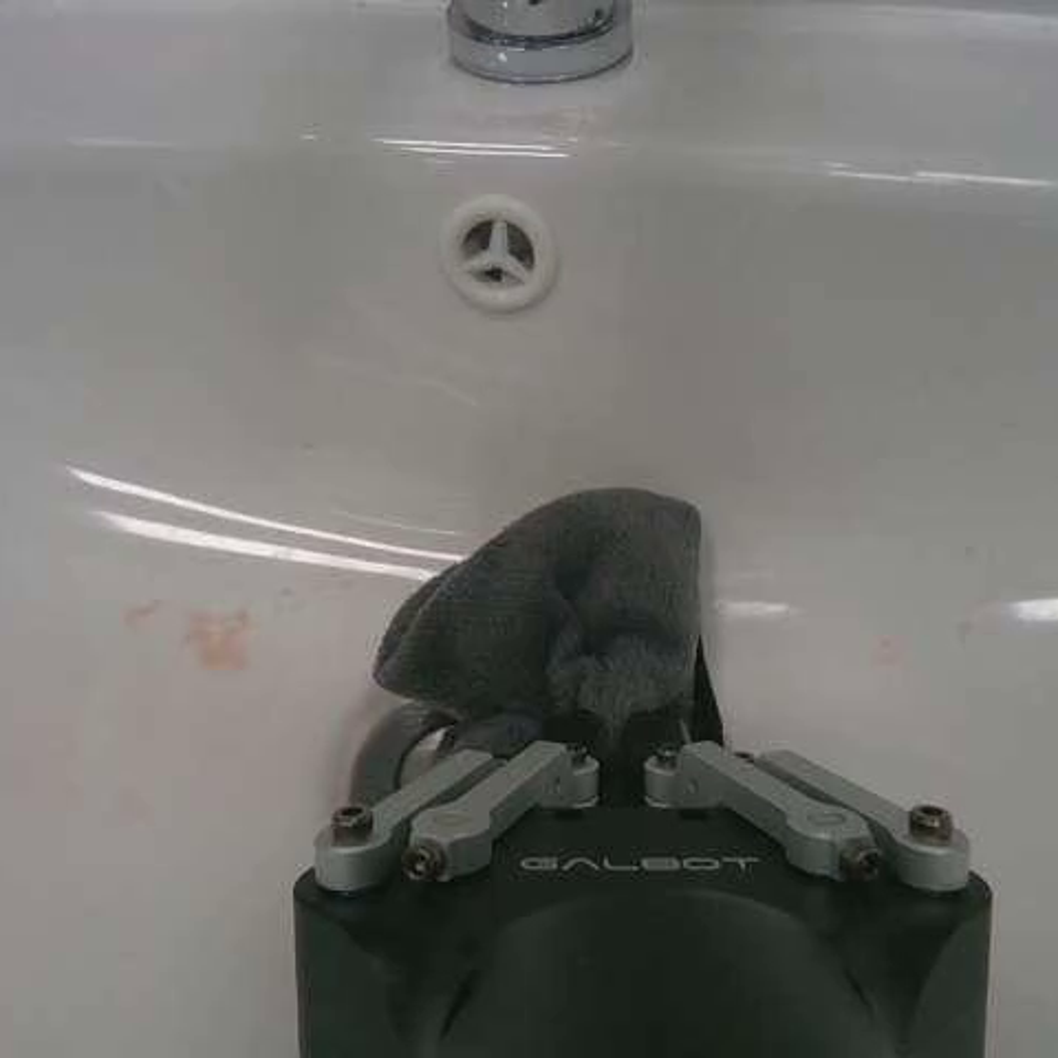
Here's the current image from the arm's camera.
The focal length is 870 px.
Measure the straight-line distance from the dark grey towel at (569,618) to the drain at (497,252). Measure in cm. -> 9.0 cm
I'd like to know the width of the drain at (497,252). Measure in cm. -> 2.7 cm
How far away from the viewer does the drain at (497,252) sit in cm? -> 20.8 cm
